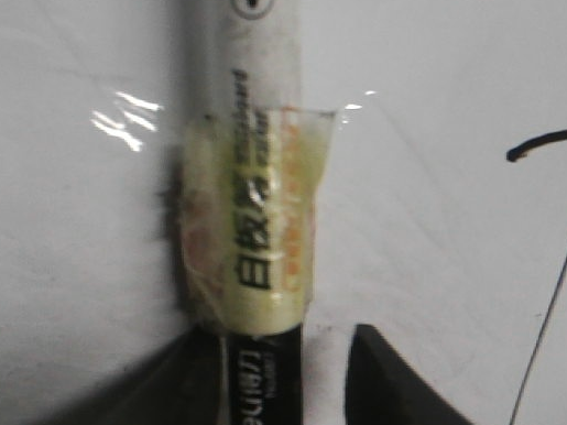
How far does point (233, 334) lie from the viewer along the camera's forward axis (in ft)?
0.309

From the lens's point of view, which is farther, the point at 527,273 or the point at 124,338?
the point at 527,273

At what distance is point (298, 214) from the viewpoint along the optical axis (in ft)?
0.293

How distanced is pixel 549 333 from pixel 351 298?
70 millimetres

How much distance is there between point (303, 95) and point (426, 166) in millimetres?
35

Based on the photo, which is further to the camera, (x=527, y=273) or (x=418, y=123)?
(x=527, y=273)

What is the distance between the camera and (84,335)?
100 millimetres

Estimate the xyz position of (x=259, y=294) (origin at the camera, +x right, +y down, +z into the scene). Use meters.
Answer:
(-0.004, 0.014, 0.090)

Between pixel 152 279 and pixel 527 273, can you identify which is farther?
pixel 527 273

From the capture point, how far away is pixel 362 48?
107mm

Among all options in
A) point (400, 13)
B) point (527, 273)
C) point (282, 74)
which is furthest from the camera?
point (527, 273)

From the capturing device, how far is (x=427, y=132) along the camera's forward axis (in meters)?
0.118

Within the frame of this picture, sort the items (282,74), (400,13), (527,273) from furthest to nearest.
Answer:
1. (527,273)
2. (400,13)
3. (282,74)

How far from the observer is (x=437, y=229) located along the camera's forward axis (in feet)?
0.416

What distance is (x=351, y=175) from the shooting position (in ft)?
0.373

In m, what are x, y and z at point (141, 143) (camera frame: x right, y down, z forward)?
(-0.025, -0.012, 0.095)

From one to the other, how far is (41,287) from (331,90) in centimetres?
6.5

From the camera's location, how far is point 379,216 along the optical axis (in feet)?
0.391

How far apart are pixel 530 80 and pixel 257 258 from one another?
0.266 feet

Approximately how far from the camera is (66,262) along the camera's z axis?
0.314 feet

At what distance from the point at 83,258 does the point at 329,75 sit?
5.7 cm

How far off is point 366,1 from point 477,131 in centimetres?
4.1

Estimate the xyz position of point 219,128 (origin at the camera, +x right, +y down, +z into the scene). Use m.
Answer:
(-0.010, -0.013, 0.086)
